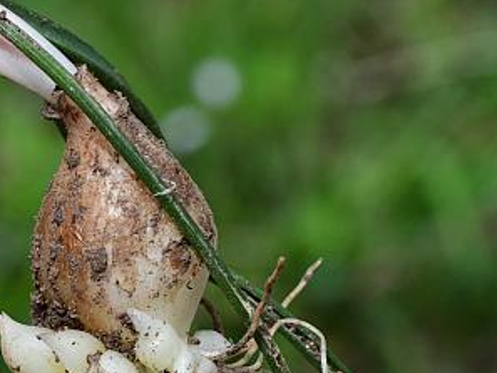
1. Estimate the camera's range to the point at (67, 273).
199 mm.
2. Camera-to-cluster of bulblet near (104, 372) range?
198 mm.
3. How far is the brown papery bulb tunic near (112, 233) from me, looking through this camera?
197 mm.
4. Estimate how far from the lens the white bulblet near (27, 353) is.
200 mm.
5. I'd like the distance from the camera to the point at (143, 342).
199 mm.
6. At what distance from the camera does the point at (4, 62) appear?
194 mm.
